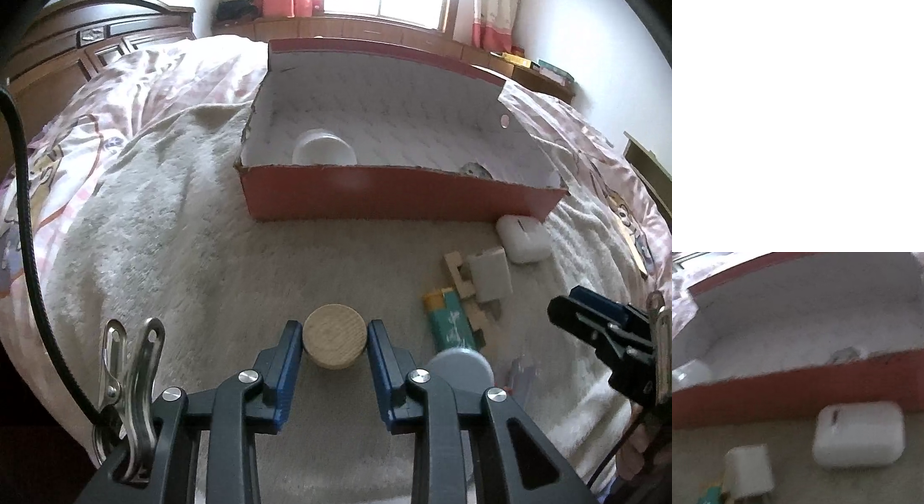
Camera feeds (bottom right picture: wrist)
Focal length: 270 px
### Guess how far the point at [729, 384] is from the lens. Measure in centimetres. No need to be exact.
19 centimetres or so.

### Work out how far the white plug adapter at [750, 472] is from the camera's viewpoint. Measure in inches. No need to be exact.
Estimated at 6 inches.

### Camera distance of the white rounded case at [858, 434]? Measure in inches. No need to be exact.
6 inches or so.

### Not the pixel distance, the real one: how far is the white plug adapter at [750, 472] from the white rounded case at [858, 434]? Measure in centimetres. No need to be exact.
About 7 centimetres.

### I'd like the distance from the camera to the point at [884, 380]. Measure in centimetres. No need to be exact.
About 16 centimetres from the camera.

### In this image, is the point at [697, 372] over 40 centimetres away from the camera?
no

